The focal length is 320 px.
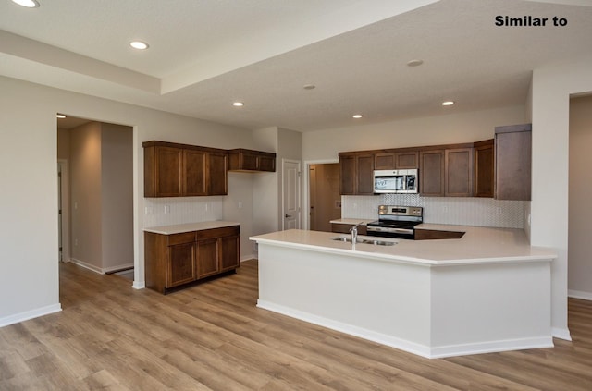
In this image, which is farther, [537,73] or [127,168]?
[127,168]

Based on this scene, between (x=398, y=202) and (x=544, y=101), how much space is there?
284cm

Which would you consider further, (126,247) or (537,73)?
(126,247)

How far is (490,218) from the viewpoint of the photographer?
15.9ft

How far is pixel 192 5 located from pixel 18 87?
96.7 inches

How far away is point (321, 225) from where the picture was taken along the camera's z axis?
27.4 ft

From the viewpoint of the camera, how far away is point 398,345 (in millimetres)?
2893

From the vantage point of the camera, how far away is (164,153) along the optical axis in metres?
4.59

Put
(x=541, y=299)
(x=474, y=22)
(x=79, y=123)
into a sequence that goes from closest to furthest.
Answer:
(x=474, y=22) < (x=541, y=299) < (x=79, y=123)

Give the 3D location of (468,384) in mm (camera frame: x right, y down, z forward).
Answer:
(1251, 1376, 2336)

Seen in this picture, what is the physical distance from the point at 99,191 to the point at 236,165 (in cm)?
236

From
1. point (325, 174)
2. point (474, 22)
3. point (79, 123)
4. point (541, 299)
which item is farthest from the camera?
point (325, 174)

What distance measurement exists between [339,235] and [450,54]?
220 cm

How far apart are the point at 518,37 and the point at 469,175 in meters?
2.53

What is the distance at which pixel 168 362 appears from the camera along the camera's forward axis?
267 cm

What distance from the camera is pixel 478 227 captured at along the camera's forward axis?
4809 mm

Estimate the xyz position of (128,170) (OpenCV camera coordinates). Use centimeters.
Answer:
(-306, -46, 588)

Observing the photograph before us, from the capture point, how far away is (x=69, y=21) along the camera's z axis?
2.64 metres

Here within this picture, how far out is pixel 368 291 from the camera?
3090 millimetres

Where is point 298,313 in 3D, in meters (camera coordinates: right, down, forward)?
(0.03, 1.31, 3.57)

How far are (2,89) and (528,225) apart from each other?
228 inches

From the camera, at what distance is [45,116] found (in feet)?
12.0

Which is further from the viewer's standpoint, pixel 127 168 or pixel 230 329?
pixel 127 168
